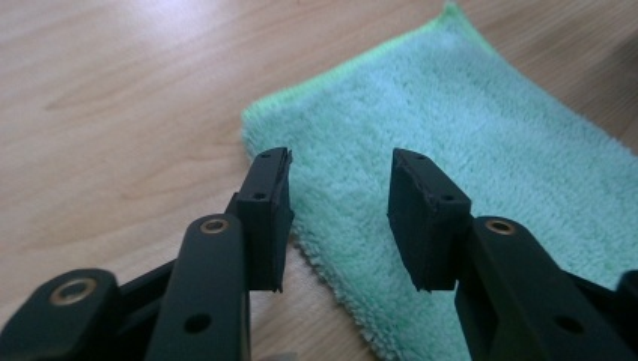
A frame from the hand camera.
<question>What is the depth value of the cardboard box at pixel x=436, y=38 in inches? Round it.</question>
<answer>Not in view.</answer>
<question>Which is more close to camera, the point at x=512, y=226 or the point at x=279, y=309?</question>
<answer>point at x=512, y=226</answer>
